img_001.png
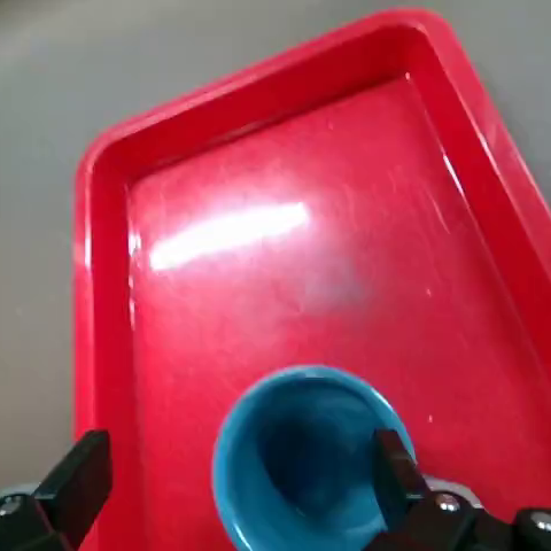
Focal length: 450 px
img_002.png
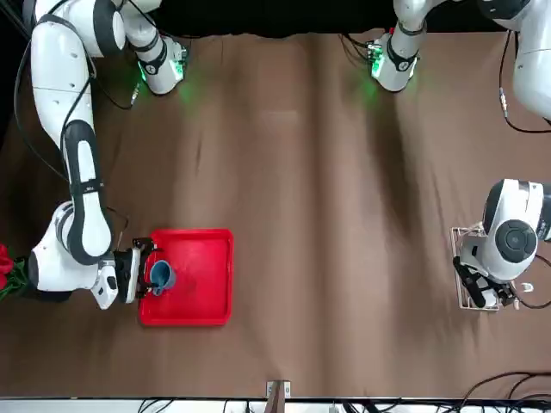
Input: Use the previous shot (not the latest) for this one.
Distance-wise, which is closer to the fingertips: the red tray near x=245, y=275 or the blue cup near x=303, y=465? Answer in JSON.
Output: {"estimate": "blue cup"}
